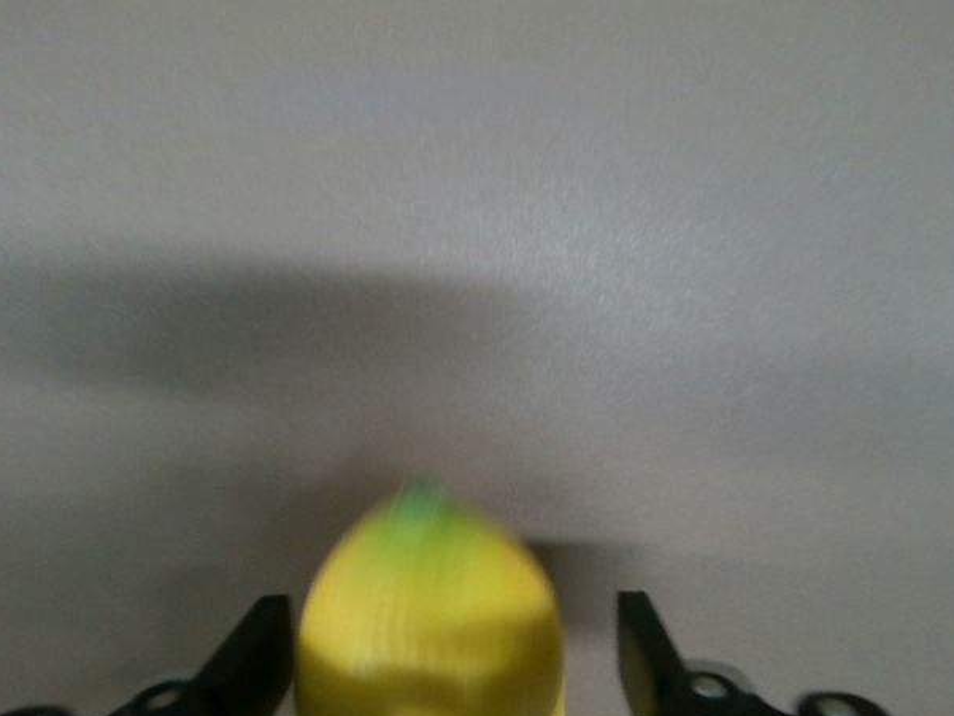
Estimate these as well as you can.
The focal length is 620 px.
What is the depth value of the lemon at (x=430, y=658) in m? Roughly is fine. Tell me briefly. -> From the lens, the lemon at (x=430, y=658) is about 0.12 m away.
